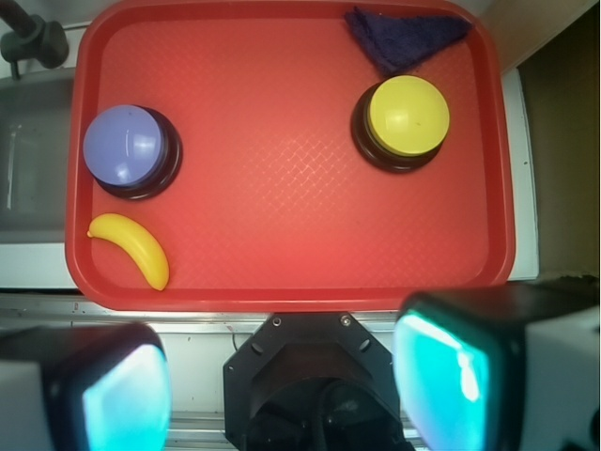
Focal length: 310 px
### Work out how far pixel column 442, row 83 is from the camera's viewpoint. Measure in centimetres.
29.8 cm

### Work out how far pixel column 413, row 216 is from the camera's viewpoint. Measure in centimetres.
29.0 cm

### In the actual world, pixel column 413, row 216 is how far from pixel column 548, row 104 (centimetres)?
17.3 cm

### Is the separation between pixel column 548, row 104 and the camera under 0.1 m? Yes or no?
No

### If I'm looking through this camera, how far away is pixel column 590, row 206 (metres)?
0.240 m

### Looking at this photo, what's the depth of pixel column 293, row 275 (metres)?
0.284 m

